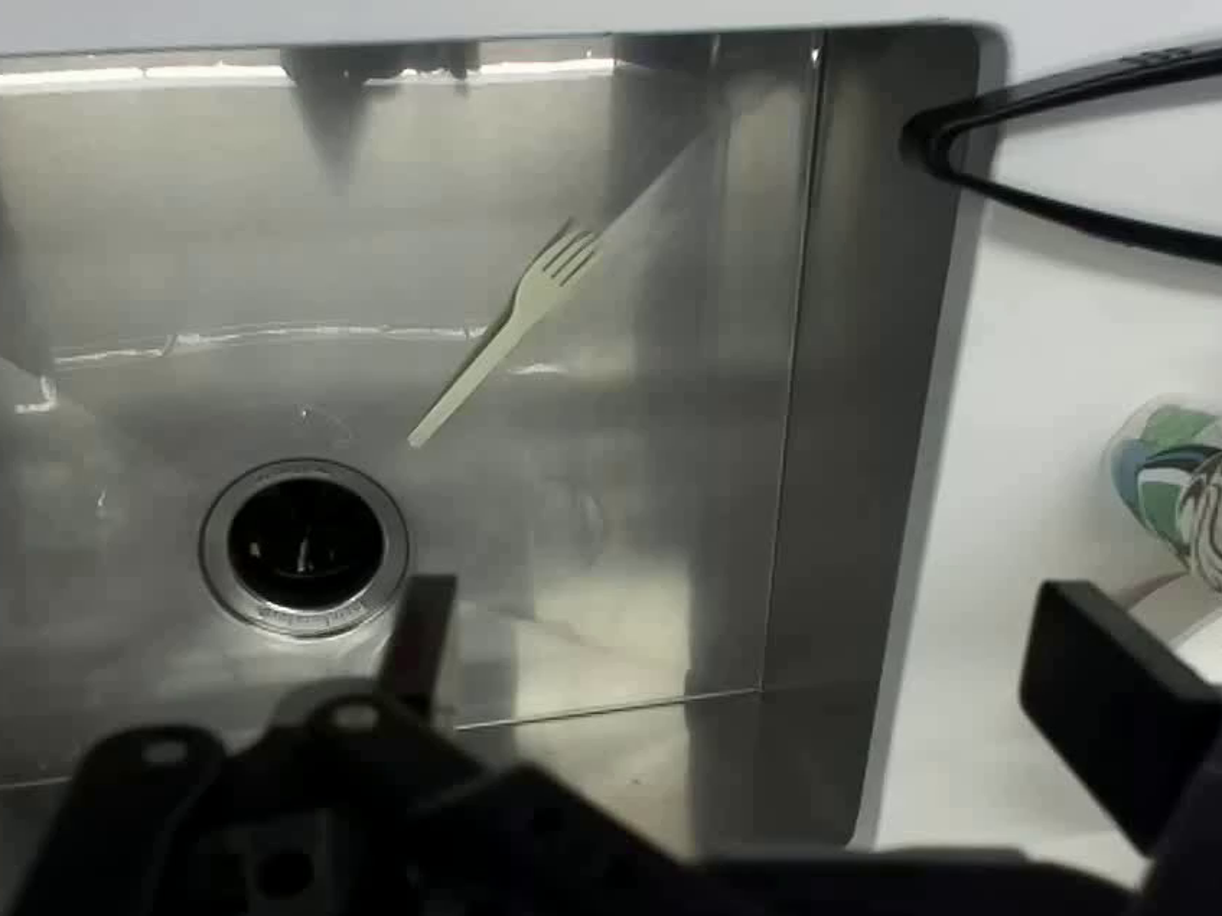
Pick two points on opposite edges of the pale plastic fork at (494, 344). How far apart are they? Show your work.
Actual size ~ 15.1 cm
Opposite edges: (410, 443), (591, 231)
Size in pixels = sqrt((591 - 410)**2 + (443 - 231)**2) = 279 px
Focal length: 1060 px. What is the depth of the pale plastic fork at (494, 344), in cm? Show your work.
Depth = focal length * actual size / size in pixels = 1060 * 15.1 / 279 = 57.4 cm
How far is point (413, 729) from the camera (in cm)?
11.3
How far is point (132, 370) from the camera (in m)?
0.55
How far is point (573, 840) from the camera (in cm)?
8.9
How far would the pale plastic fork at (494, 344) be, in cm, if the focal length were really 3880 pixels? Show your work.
Depth = focal length * actual size / size in pixels = 3880 * 15.1 / 279 = 210.0 cm
